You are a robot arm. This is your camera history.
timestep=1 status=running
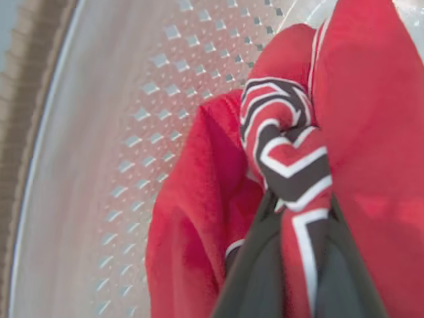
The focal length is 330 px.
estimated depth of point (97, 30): 5.0 in
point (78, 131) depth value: 5.5 in
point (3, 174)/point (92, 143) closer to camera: Point (3, 174)
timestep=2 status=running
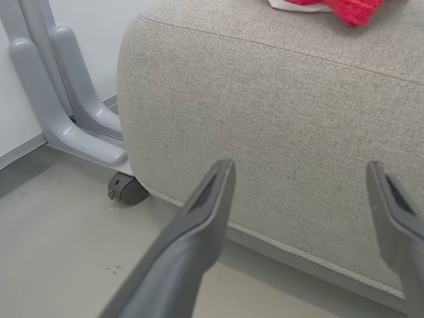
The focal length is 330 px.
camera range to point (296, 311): 15.6 in
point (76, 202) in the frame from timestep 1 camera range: 6.0 in
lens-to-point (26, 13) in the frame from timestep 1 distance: 4.3 in
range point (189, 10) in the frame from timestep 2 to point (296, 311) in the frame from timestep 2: 14.2 in
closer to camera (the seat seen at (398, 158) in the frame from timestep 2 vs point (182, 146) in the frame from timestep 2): The seat seen at (398, 158) in the frame from timestep 2
